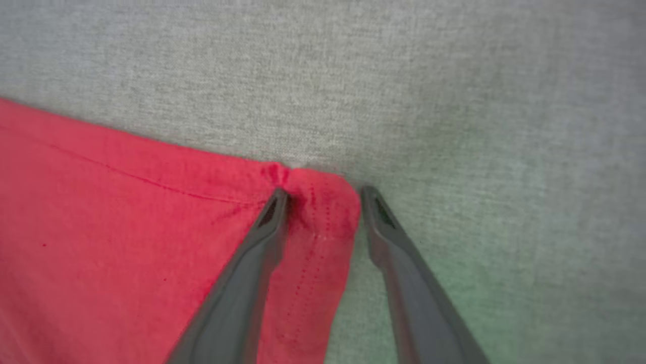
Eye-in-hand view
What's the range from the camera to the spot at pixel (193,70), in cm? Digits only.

9.8

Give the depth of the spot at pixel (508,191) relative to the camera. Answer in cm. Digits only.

8.4

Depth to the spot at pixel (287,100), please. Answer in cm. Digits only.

9.3

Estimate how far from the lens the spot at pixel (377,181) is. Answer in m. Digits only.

0.090

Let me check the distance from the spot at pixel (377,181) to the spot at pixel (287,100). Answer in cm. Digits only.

4.5

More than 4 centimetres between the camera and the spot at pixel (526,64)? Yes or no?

yes

